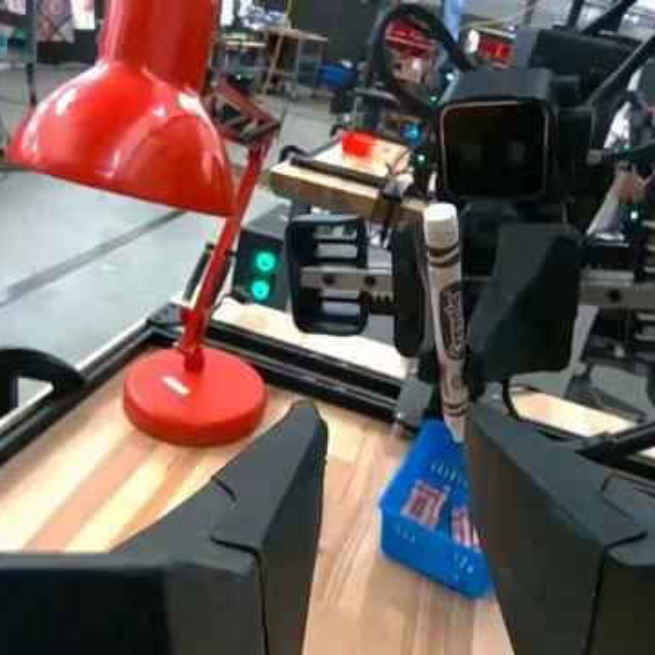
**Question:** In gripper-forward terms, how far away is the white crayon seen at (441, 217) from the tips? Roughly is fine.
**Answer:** 0.07 meters

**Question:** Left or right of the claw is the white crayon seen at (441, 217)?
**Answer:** right

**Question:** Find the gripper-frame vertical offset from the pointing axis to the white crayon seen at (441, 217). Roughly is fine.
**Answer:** 0.03 meters up

